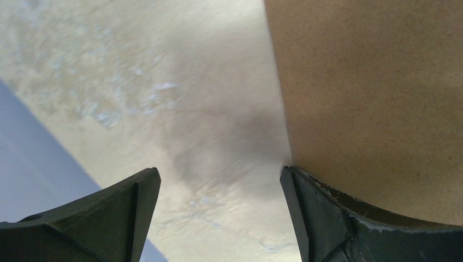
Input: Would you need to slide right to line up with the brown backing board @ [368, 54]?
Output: yep
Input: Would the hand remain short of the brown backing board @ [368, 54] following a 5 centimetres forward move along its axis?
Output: nope
